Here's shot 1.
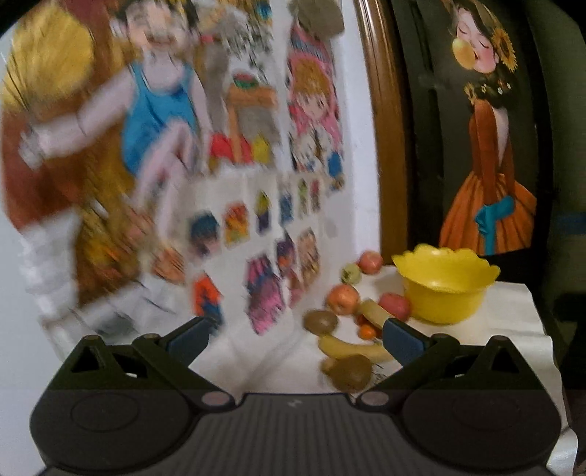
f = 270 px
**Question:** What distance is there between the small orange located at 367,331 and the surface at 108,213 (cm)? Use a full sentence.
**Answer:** The straight-line distance between the small orange located at 367,331 and the surface at 108,213 is 42.7 centimeters.

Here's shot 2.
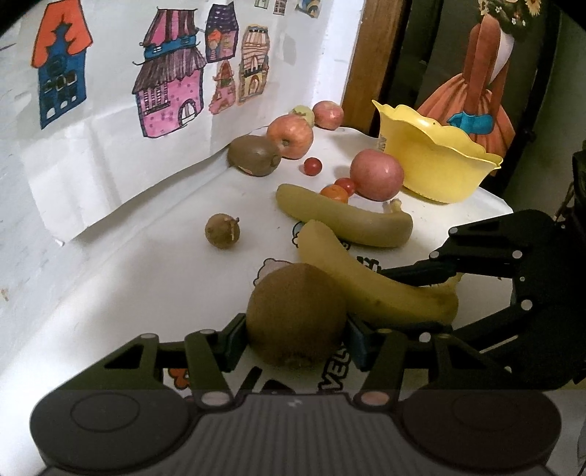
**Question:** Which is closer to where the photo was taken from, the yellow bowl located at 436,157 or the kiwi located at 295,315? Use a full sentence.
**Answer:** Between the kiwi located at 295,315 and the yellow bowl located at 436,157, the nearer to the camera turns out to be the kiwi.

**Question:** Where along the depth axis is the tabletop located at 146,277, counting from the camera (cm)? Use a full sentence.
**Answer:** From the viewpoint of this photo, the tabletop located at 146,277 is 18.2 centimeters away.

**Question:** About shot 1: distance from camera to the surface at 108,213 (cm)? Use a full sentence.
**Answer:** Seen from the camera, the surface at 108,213 lies at a depth of 18.6 centimeters.

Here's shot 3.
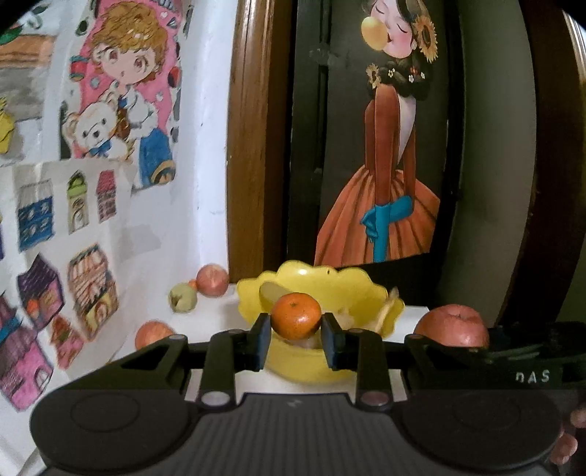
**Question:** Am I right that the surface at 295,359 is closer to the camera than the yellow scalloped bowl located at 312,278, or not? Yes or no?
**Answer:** yes

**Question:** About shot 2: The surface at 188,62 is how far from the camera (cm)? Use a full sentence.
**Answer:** The camera is separated from the surface at 188,62 by 17.6 centimeters.

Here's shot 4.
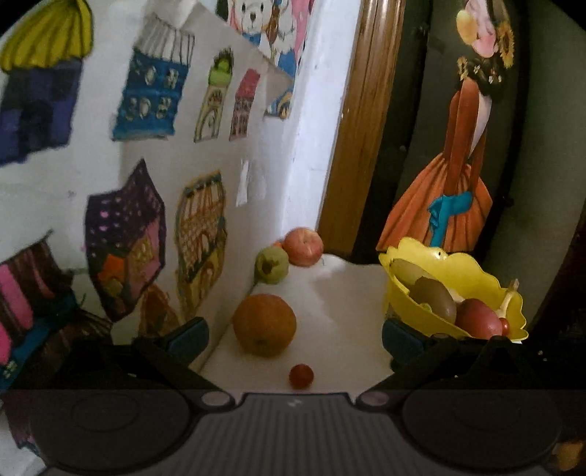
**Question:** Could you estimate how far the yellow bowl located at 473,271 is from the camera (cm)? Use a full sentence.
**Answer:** The range from the camera to the yellow bowl located at 473,271 is 35.7 centimeters.

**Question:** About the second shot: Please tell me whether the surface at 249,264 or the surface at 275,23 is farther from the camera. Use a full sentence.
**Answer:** Between the surface at 275,23 and the surface at 249,264, the one that lies farther from the camera is the surface at 275,23.

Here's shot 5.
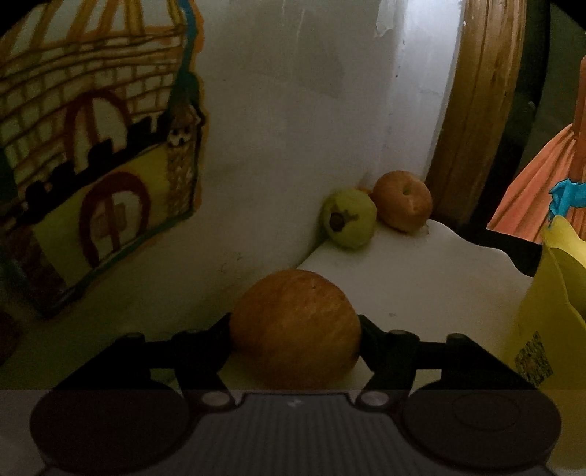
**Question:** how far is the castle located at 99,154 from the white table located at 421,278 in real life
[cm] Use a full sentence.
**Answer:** The segment joining the white table located at 421,278 and the castle located at 99,154 has a length of 24.6 centimeters.

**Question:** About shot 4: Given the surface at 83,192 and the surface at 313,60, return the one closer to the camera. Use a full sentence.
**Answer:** Of the surface at 83,192 and the surface at 313,60, the shallower in depth is the surface at 83,192.

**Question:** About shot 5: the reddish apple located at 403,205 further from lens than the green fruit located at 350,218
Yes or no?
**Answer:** yes

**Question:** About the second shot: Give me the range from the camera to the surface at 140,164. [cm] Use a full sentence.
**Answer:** The camera sees the surface at 140,164 at a depth of 18.1 centimeters.

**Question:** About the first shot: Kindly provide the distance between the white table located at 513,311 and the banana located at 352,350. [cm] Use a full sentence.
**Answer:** The distance separating the white table located at 513,311 and the banana located at 352,350 is roughly 39.3 centimeters.

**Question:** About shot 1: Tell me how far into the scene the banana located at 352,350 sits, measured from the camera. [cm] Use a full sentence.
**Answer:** The z-distance from the camera to the banana located at 352,350 is 40.5 centimeters.

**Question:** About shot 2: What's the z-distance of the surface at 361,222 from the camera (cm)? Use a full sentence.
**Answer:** Along the camera's viewing axis, the surface at 361,222 is 24.3 centimeters out.

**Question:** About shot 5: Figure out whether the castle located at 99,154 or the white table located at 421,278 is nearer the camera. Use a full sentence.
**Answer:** In the comparison between the white table located at 421,278 and the castle located at 99,154, the closer to the camera is the castle.

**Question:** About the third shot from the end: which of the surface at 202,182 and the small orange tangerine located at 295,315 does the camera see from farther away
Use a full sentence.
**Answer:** Looking at the surface at 202,182 and the small orange tangerine located at 295,315, the one further back is the surface at 202,182.

